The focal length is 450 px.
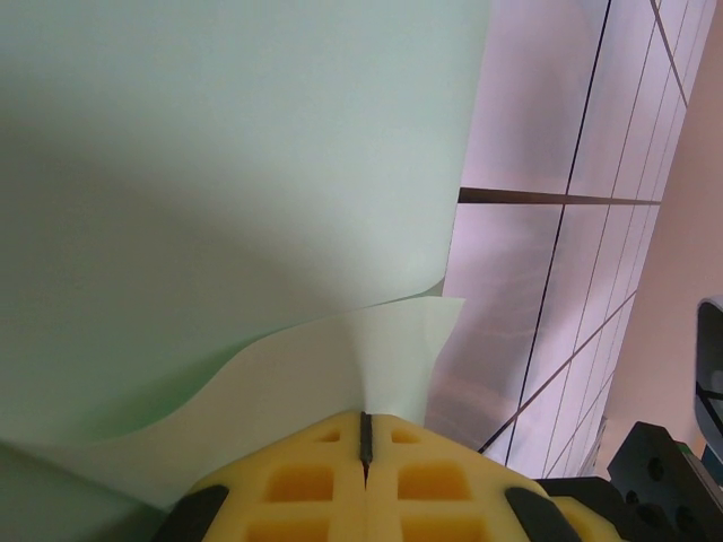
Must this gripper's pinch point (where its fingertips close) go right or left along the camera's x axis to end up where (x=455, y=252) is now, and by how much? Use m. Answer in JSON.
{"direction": "right", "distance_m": 0.024}

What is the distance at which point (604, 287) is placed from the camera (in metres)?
0.322

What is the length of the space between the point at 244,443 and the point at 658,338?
2.078 feet

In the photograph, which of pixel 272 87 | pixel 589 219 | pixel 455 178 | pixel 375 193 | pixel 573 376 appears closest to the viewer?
pixel 272 87

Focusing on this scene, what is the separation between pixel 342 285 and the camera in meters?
0.082

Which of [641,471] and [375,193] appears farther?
[641,471]

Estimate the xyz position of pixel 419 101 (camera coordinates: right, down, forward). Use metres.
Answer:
(0.012, -0.034, 0.088)

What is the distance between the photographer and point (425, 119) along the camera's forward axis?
91 millimetres

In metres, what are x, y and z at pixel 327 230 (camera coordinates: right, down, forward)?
(-0.005, -0.007, 0.076)

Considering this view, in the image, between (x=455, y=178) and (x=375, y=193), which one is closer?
(x=375, y=193)

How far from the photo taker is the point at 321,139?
0.069m

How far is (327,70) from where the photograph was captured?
0.221 feet

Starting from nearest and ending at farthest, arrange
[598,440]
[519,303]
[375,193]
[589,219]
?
[375,193]
[519,303]
[589,219]
[598,440]

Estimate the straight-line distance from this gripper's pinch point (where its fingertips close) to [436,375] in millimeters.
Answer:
38

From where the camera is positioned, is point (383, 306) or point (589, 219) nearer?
point (383, 306)

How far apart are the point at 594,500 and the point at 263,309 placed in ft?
0.359

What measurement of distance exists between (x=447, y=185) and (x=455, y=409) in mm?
76

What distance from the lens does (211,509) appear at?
0.059m

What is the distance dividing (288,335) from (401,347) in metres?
0.038

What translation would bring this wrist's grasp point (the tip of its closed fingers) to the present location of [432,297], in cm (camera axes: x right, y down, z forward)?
(1.7, -2.8, 1.7)

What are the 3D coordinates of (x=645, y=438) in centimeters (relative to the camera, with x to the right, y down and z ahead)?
(9.0, 5.2, 13.9)

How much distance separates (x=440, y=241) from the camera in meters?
0.108

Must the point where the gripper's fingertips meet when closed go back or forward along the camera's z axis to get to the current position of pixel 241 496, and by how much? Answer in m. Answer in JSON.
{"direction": "back", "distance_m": 0.032}

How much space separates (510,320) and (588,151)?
8.9 cm

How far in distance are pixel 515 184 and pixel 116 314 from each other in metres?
0.120

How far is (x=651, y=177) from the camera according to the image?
37.6 centimetres

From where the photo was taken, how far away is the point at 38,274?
4.4 cm
